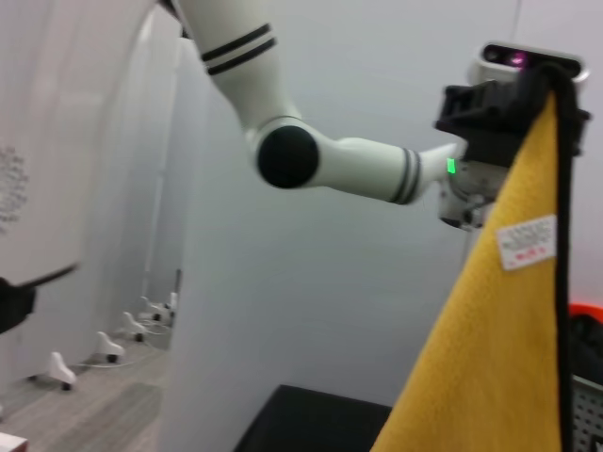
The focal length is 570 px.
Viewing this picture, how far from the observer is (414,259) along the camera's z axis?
0.773 meters

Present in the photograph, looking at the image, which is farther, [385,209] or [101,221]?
[101,221]

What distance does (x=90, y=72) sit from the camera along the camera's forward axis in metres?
0.320

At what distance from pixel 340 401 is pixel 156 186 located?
2.384 metres

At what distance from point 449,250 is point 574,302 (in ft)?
0.566

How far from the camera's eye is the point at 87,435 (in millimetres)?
1932

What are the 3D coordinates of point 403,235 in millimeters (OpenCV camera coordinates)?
(130, 10, 771)

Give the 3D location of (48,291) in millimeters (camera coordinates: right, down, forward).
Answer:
(-961, 234, 2137)

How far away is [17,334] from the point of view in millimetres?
2010

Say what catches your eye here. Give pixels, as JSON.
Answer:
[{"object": "towel", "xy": [471, 367]}]

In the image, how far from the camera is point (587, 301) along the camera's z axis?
753 millimetres

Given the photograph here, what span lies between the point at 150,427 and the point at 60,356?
0.529m

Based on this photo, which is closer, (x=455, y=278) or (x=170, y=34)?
(x=455, y=278)

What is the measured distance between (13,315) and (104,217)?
1.560 metres

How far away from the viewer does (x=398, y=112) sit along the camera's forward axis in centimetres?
75.6

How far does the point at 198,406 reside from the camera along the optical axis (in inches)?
32.52

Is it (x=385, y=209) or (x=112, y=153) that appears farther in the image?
(x=112, y=153)

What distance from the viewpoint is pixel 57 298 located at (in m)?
2.194
